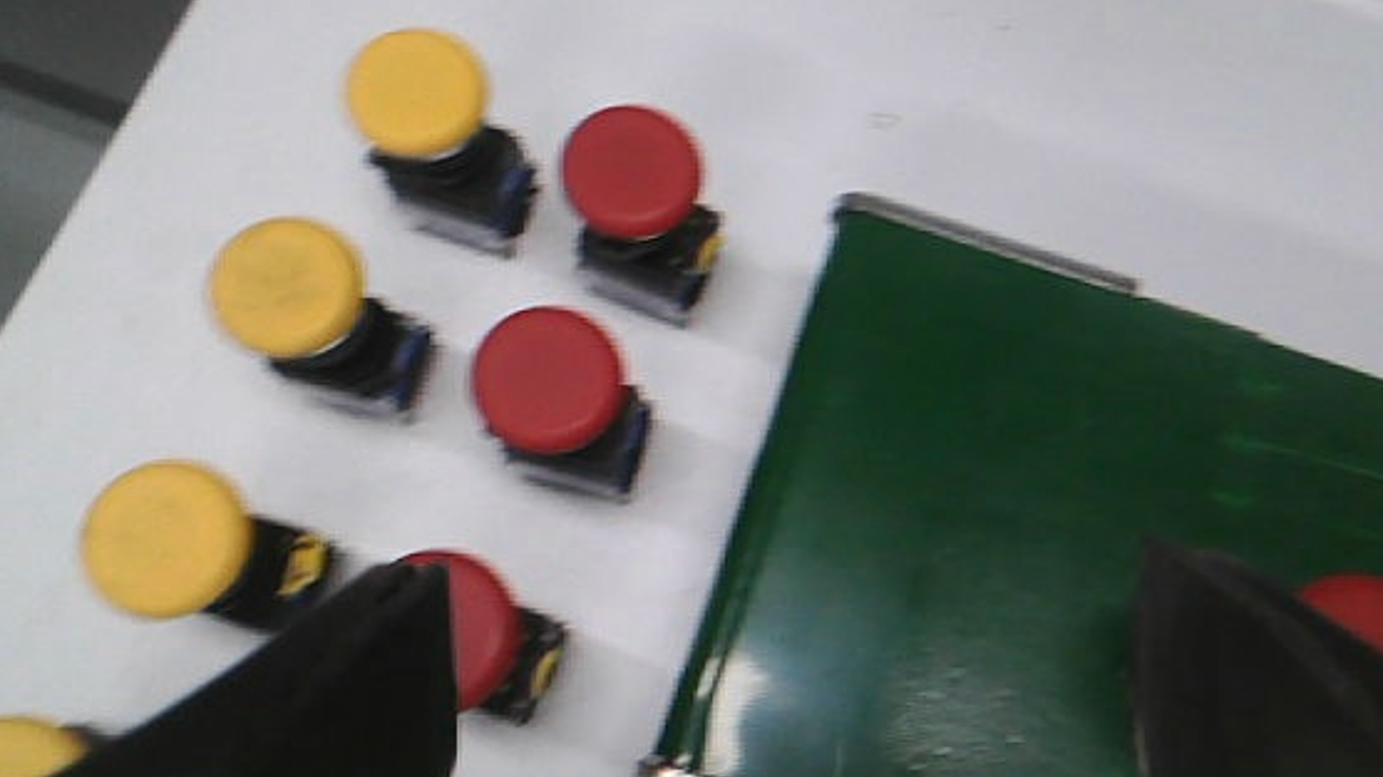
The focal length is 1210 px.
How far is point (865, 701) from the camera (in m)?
0.280
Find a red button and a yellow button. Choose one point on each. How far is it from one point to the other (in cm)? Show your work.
Red button: at (629, 162), depth ≈ 31.6 cm
Yellow button: at (167, 534), depth ≈ 28.4 cm
Offset across the image ≈ 13.7 cm
Depth offset = 31.6 − 28.4 = 3.2 cm
Total distance = √(offset across the image² + depth offset²) = √(13.7² + 3.2²) = 14.1 cm
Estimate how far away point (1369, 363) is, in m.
0.383
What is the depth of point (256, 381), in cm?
37.2
